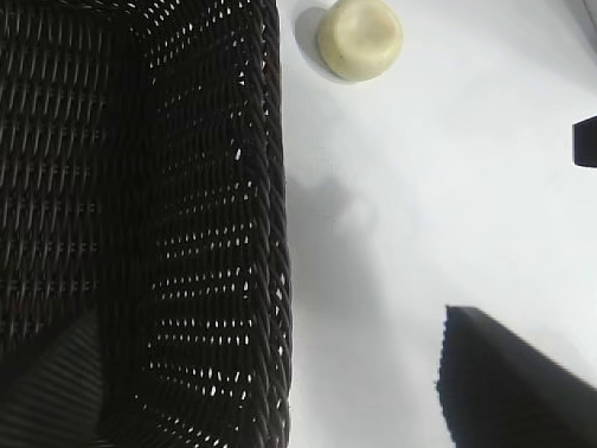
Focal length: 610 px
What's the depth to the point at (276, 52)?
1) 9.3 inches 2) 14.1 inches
2)
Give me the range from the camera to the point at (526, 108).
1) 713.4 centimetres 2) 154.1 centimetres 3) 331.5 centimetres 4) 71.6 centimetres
4)
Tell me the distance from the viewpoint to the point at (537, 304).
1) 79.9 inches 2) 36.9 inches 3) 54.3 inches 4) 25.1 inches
4)
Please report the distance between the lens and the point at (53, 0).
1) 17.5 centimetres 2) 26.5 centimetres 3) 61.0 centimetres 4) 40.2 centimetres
4)
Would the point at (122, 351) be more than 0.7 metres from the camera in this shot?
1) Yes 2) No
2)
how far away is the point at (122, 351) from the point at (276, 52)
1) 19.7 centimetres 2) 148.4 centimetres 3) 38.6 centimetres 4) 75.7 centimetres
1)
